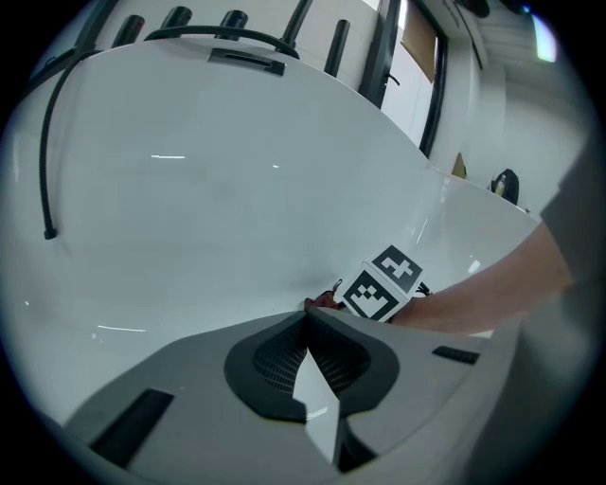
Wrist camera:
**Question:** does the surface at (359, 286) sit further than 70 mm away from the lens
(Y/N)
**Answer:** Y.

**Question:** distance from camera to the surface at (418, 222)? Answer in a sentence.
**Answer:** The depth of the surface at (418, 222) is 504 mm.

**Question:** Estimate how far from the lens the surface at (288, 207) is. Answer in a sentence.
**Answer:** The z-distance from the camera to the surface at (288, 207) is 222 mm.

